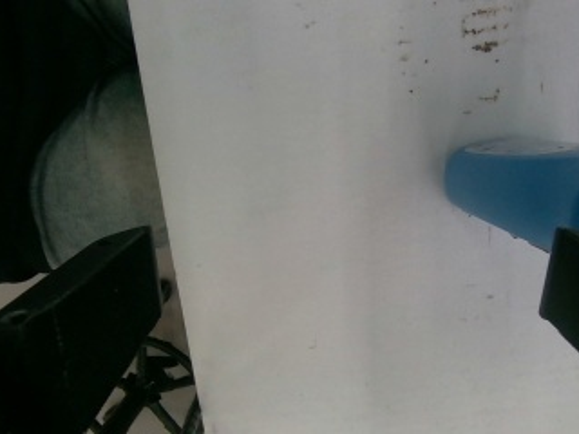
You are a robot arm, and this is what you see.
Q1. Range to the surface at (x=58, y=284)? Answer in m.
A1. 0.070m from the camera.

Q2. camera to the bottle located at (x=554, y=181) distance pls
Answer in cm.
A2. 14.3cm.

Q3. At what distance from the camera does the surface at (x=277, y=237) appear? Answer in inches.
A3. Around 11.6in.

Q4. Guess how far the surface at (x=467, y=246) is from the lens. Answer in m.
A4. Around 0.280m.

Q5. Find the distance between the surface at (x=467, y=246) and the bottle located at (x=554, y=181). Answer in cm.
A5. Roughly 14.5cm.

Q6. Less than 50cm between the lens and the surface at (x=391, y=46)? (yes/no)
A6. Yes.

